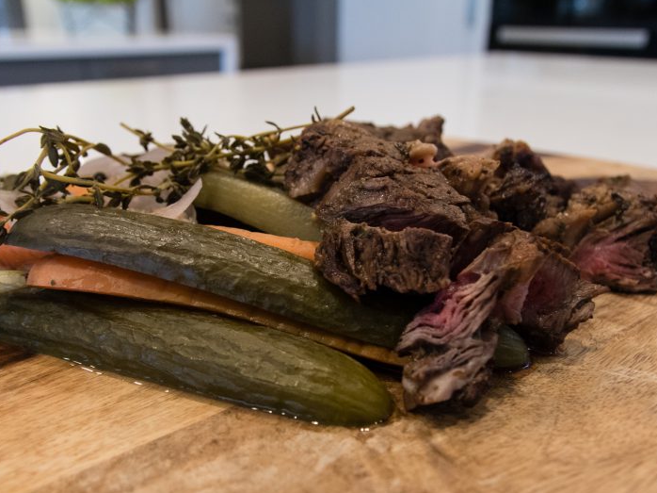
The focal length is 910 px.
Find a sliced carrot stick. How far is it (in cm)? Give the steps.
Position in the image: (181, 296)
Opposite edges: (36, 264), (403, 362)
Size in the image = √((403 - 36)² + (362 - 264)²) = 380 px
Real size ≈ 10.2 cm
Depth = focal length · real size / size in the image = 910 · 10.2 / 380 = 24.4 cm
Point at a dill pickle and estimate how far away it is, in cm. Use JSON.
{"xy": [184, 353], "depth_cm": 23.2}
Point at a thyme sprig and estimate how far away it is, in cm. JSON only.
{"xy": [136, 176], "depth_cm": 27.1}
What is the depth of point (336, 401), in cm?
21.9
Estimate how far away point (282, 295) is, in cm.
23.4
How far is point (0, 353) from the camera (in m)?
0.256
